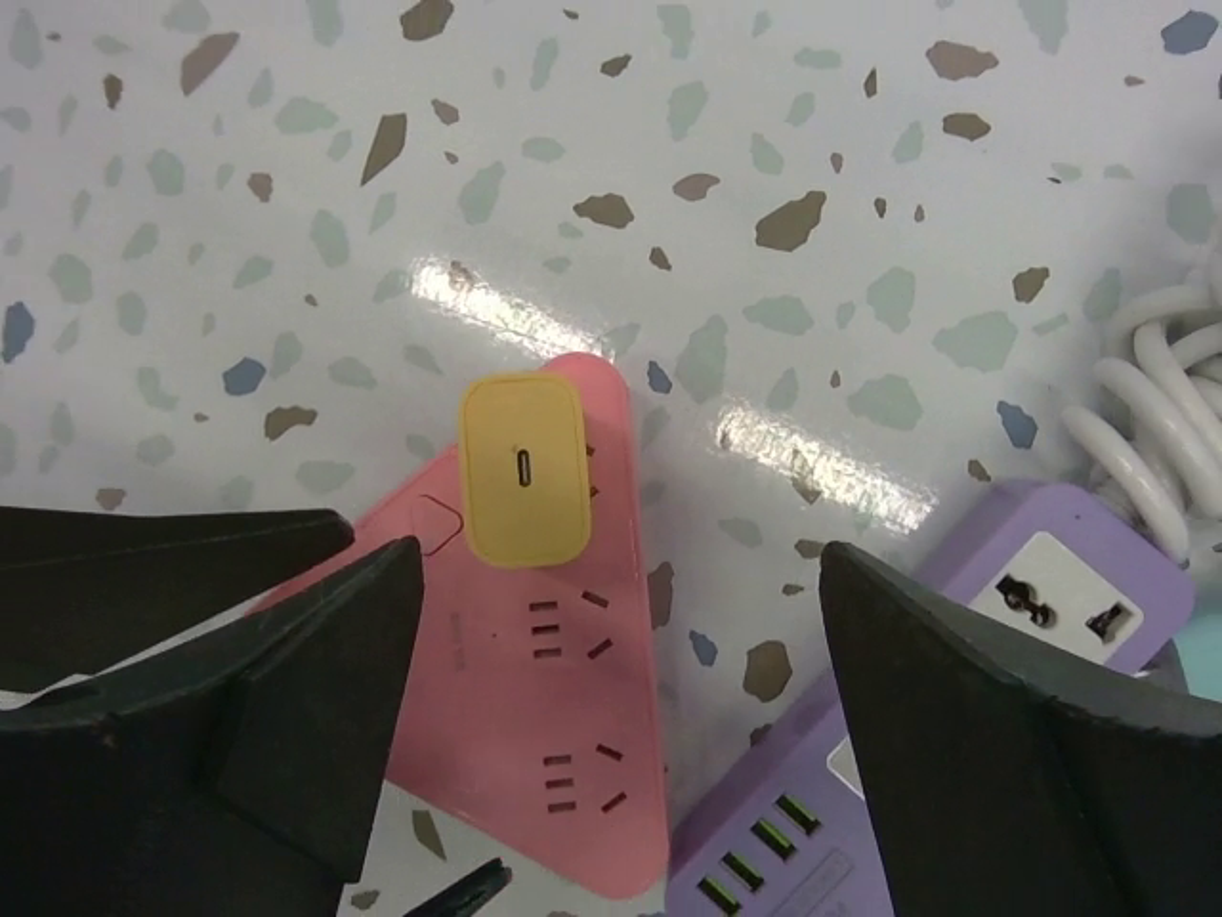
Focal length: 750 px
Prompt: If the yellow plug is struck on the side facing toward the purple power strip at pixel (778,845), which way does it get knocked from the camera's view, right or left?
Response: left

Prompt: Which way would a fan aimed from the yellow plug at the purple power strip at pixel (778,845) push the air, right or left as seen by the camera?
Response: right

